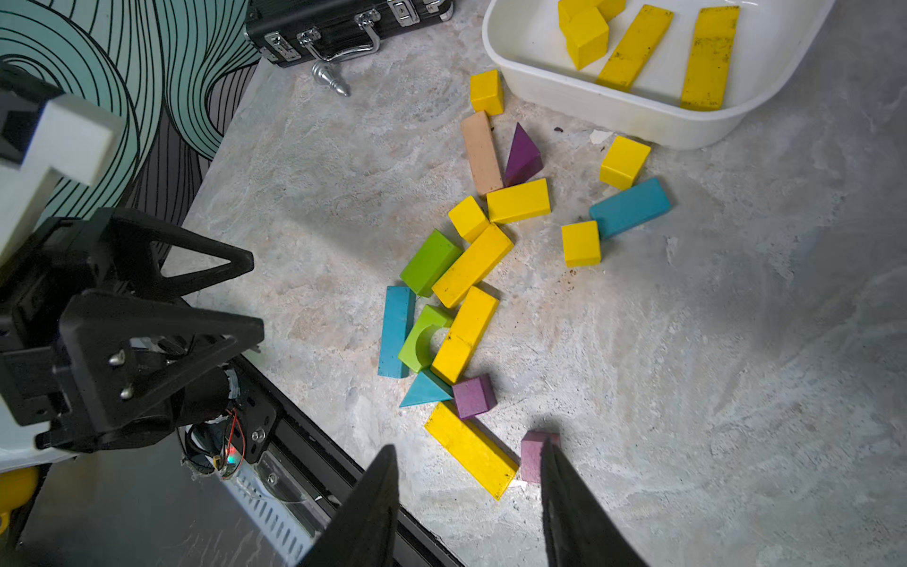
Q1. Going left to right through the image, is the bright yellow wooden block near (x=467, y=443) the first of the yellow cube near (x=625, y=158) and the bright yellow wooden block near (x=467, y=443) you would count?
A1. Yes

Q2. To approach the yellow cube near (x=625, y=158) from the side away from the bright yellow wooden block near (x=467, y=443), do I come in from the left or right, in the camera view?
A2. Right

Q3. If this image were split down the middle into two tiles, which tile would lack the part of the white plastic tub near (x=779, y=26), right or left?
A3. Left

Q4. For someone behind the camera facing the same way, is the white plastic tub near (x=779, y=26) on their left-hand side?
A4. No

